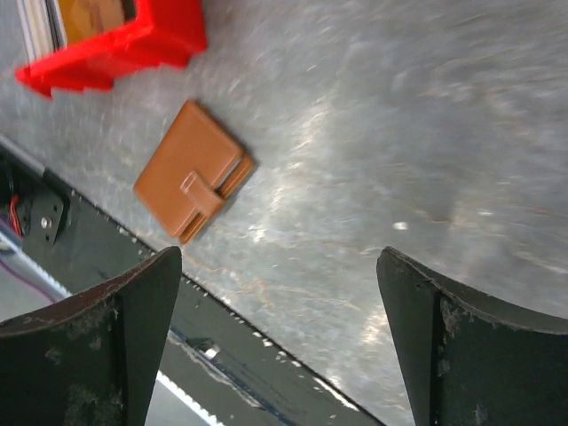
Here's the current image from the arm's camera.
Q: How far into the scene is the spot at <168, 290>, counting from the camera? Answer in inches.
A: Its depth is about 5.3 inches.
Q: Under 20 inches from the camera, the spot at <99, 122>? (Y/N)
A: Y
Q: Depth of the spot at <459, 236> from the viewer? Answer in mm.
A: 244 millimetres, roughly.
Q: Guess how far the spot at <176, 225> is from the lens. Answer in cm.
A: Roughly 30.8 centimetres from the viewpoint.
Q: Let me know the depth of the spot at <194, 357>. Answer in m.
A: I'd say 0.347 metres.
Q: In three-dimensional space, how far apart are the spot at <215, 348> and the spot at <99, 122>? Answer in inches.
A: roughly 10.0 inches
